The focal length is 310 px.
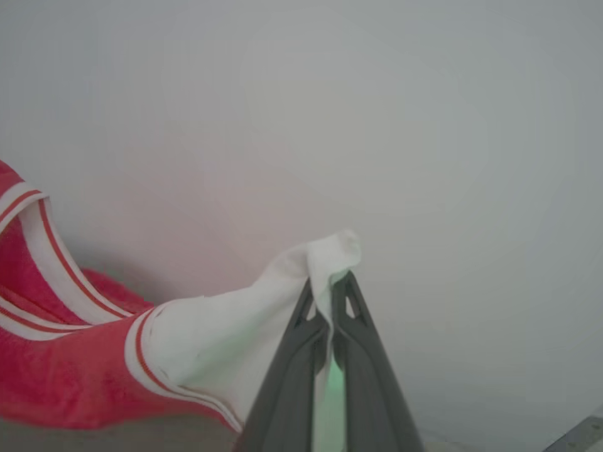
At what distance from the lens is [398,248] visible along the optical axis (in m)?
0.28

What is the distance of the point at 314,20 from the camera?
0.22 metres

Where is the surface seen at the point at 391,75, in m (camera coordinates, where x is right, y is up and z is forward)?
(0.066, 0.111, 0.224)

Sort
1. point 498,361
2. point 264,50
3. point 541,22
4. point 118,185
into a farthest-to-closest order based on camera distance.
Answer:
point 118,185, point 498,361, point 264,50, point 541,22

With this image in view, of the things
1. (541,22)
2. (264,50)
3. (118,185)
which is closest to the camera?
(541,22)

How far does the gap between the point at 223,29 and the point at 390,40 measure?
130mm

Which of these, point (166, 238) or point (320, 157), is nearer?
point (320, 157)

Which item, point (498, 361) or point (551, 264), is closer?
point (551, 264)

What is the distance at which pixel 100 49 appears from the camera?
28.3 centimetres

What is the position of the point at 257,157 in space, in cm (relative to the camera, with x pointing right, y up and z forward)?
(-3.9, 6.1, 28.2)

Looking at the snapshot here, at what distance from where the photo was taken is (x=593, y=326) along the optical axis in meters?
0.26

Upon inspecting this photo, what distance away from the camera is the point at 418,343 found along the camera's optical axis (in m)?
0.32

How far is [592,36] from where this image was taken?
179mm

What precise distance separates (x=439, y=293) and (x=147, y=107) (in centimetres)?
32.4

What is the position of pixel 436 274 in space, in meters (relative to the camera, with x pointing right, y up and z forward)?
(0.124, -0.045, 0.278)

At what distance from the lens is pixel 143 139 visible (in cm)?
31.0

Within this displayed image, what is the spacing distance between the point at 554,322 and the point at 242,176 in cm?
31.9

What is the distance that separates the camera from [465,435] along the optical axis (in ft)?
1.16

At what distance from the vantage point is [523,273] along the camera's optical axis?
0.836ft

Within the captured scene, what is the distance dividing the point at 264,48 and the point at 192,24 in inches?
2.51

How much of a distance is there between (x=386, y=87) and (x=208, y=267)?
0.844ft

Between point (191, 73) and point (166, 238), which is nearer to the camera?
point (191, 73)

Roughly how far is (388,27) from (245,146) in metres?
0.15
